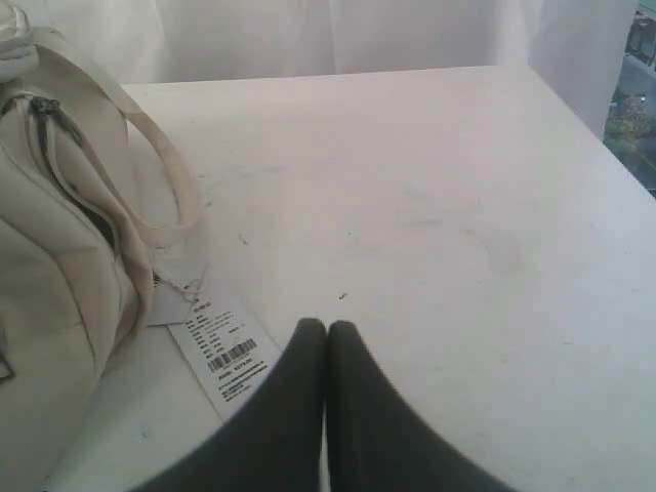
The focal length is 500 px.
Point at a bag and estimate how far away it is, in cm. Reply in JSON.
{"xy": [76, 238], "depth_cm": 23.1}
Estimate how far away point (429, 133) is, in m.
0.537
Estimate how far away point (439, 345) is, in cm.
30.9
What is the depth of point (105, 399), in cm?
28.8
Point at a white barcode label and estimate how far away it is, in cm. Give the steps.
Location: (231, 354)
Opposite edges: (194, 372), (253, 316)
Span in pixels = √((253 − 194)² + (372 − 316)²) = 81 px
Actual span ≈ 5.0 cm
Distance from the camera = focal length × actual span ÷ span in pixels = 500 × 5.0 ÷ 81 = 30.9 cm
